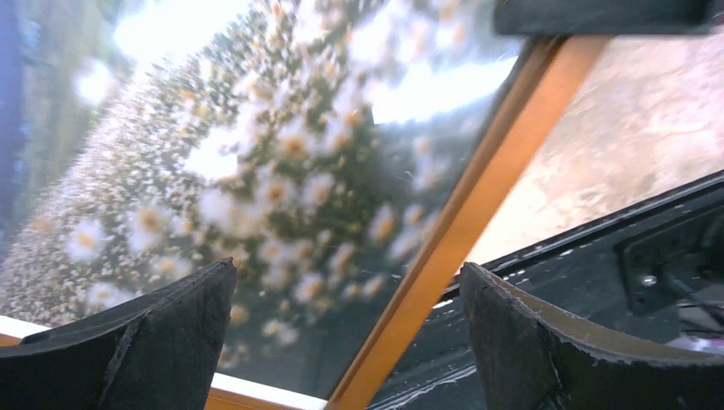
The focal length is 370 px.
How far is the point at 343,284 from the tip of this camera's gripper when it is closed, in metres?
0.096

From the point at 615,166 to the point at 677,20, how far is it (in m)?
0.176

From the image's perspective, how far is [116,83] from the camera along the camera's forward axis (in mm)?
191

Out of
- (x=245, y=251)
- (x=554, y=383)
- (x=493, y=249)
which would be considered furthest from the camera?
(x=493, y=249)

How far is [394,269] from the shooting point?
239mm

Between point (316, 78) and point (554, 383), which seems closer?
point (554, 383)

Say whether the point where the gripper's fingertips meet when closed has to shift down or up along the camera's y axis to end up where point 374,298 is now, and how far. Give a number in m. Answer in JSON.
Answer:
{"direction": "down", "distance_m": 0.036}

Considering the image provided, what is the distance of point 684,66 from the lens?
0.285 m

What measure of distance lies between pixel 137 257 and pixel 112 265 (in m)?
0.016

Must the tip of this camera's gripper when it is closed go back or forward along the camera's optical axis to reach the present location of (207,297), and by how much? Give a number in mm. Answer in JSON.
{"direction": "back", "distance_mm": 28}

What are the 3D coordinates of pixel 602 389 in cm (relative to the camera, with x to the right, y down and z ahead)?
(4.0, 3.1, 6.1)

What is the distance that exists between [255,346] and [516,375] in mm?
195

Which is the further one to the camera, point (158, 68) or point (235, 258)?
point (235, 258)

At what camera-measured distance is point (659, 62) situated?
279 mm

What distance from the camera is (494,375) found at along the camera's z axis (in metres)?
0.110

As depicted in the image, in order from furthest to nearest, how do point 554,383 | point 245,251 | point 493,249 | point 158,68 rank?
1. point 493,249
2. point 245,251
3. point 158,68
4. point 554,383

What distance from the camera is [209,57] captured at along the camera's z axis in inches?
7.59

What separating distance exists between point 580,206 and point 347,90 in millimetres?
209

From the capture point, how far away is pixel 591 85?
27.0cm

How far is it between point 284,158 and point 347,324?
0.119 m

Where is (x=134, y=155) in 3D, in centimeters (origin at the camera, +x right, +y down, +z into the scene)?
(-13.0, -3.0, 20.2)

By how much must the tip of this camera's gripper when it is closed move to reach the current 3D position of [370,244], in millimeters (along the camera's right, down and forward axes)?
(10, -1, 86)

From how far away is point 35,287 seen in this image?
213mm

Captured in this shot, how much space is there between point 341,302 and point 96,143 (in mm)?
170

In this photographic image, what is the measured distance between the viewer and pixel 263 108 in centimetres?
20.3

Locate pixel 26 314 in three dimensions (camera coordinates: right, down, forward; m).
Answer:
(-0.203, 0.063, 0.216)

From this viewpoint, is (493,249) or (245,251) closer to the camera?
(245,251)
